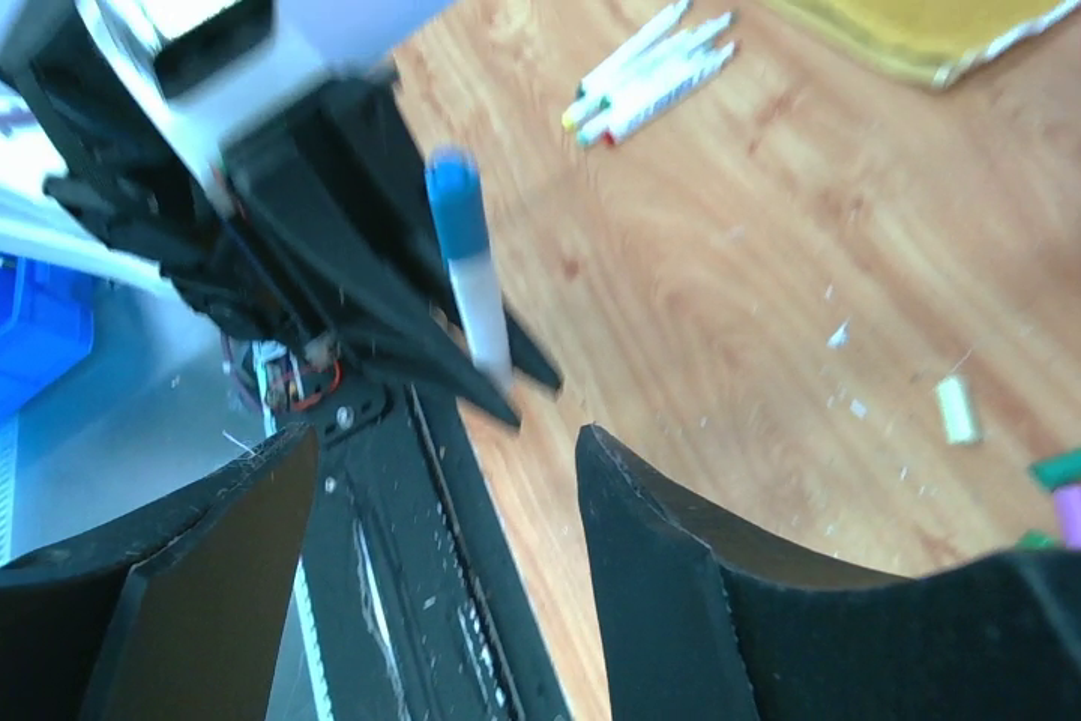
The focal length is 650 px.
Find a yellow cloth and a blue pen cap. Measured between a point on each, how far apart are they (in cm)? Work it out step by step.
Yellow cloth: pixel (925, 38), depth ≈ 38.2 cm
Blue pen cap: pixel (452, 181), depth ≈ 14.6 cm
Offset across the image ≈ 31.4 cm
Depth offset = 38.2 − 14.6 = 23.6 cm
Total distance = √(offset across the image² + depth offset²) = √(31.4² + 23.6²) = 39.3 cm
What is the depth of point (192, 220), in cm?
31.5
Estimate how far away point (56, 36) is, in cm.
22.2
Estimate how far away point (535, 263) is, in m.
0.470
